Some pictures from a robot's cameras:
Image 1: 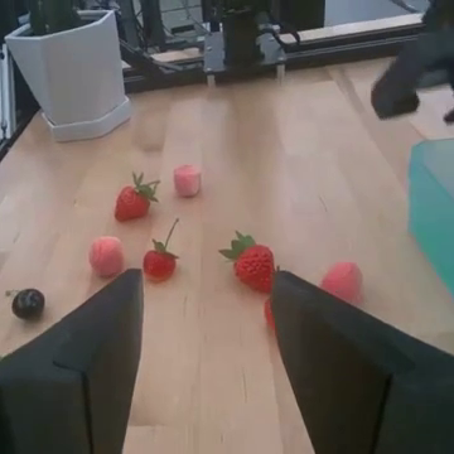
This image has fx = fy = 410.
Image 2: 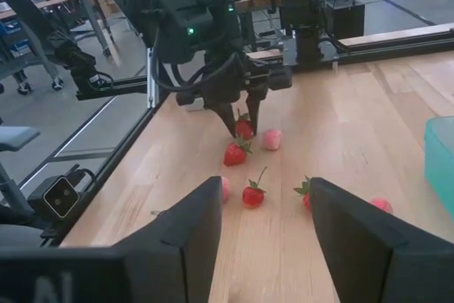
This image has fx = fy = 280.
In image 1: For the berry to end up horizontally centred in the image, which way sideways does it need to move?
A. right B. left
A
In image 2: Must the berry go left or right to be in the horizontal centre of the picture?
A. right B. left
B
